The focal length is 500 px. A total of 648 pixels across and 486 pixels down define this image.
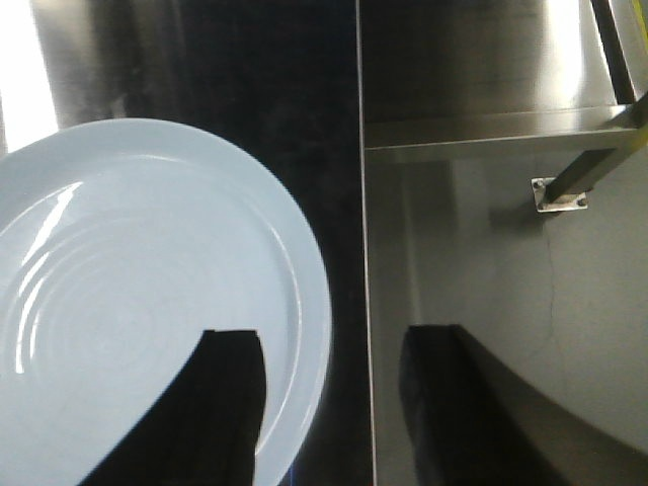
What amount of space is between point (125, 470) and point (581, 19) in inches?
34.37

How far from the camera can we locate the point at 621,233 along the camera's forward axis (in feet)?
3.335

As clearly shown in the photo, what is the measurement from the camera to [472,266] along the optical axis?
1.008 metres

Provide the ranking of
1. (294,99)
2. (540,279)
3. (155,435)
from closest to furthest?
(155,435), (294,99), (540,279)

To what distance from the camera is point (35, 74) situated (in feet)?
0.844

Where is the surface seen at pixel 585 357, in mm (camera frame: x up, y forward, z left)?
(-253, 953, -500)

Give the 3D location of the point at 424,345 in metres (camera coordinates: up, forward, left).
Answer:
(-0.024, 0.099, -0.020)

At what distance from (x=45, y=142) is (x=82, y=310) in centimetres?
7.7

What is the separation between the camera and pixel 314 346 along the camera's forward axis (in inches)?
7.75

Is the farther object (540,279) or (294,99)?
(540,279)

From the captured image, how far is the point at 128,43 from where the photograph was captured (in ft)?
0.860

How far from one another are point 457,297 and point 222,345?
94.5 centimetres

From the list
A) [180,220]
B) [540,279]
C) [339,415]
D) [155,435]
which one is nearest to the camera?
[155,435]

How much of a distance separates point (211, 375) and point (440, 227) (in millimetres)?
993

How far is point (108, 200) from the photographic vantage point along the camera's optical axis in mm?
229

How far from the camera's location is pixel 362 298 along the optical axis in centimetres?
21.5

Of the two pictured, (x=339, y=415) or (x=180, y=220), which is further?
(x=180, y=220)

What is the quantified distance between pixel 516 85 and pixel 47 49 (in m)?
0.632

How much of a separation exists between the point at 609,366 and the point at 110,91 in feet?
3.318

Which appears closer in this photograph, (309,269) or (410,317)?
(309,269)

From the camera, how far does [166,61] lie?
258mm

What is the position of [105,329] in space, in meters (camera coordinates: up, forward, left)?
(-0.044, 0.212, 0.091)

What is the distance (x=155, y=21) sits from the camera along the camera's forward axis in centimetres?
26.6
